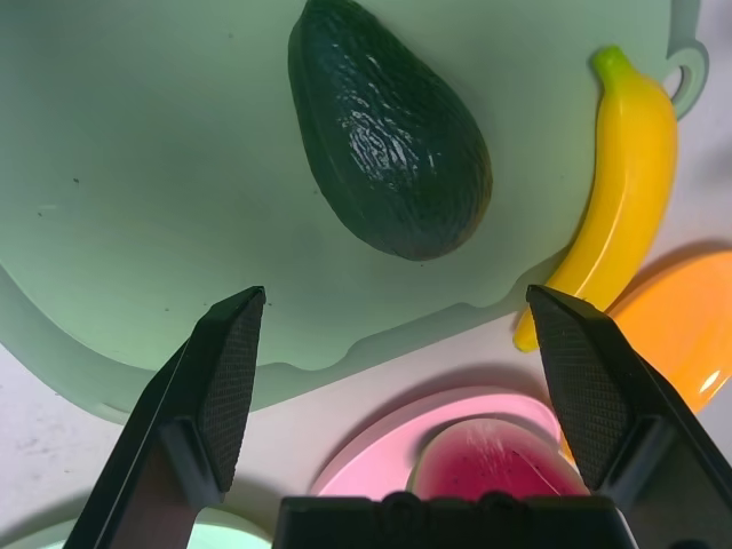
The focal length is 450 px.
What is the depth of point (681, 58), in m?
0.215
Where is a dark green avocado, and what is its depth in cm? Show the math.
Position in the image: (390, 132)
Endpoints: (296, 22), (462, 243)
Apparent span = sqrt((462 - 296)**2 + (243 - 22)**2) = 276 px
Physical span ~ 9.7 cm
Depth = focal length * physical span / apparent span = 450 * 9.7 / 276 = 15.8 cm
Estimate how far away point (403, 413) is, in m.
0.267
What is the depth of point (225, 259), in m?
0.190
